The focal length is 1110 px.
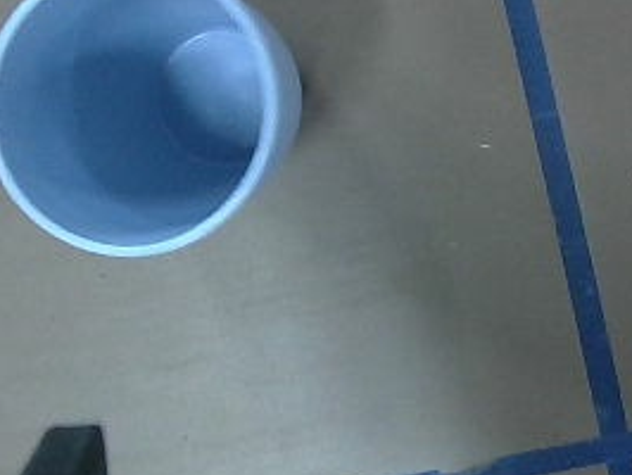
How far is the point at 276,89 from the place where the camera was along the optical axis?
0.318m

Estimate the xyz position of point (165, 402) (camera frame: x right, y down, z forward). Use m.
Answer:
(-0.054, 0.060, 0.409)

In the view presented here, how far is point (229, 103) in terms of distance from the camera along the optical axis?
389 mm

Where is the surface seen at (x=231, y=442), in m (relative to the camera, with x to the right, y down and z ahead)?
(-0.030, 0.074, 0.408)

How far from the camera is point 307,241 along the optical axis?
39.4 centimetres

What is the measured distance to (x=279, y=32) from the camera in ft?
1.260

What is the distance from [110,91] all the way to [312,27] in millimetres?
73

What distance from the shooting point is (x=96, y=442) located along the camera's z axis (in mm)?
142

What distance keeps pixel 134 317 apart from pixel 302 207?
74 millimetres

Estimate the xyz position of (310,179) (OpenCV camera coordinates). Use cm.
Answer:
(-0.2, -2.1, 39.1)

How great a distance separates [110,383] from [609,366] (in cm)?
17.9

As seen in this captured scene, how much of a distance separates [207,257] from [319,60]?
0.266ft

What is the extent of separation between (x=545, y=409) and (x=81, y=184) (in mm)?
181

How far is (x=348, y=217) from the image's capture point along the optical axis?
0.391 metres

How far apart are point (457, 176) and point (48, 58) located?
0.477 feet

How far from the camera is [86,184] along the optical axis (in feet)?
1.060

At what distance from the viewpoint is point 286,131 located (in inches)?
13.68

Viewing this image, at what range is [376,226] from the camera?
1.280 feet
